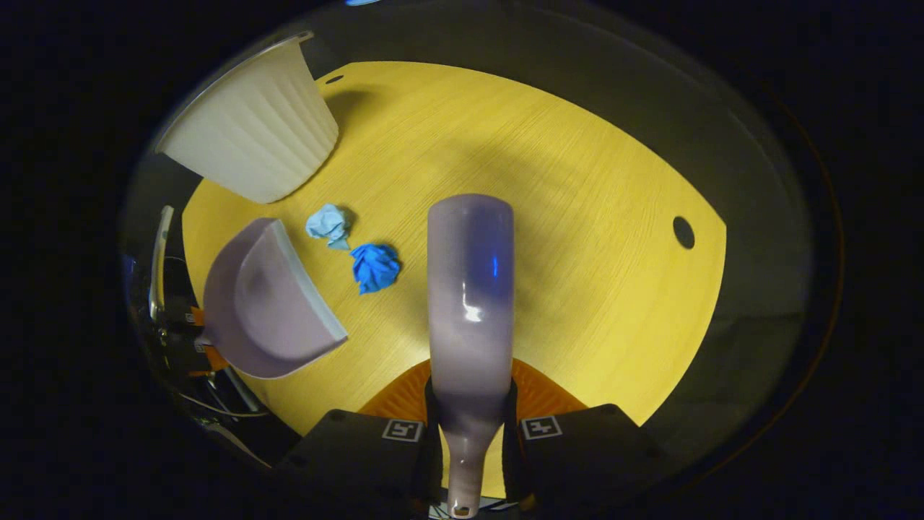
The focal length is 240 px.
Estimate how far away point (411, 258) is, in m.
0.208
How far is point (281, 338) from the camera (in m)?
0.212
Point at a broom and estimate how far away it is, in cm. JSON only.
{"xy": [470, 289], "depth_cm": 8.9}
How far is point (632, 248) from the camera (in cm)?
19.6
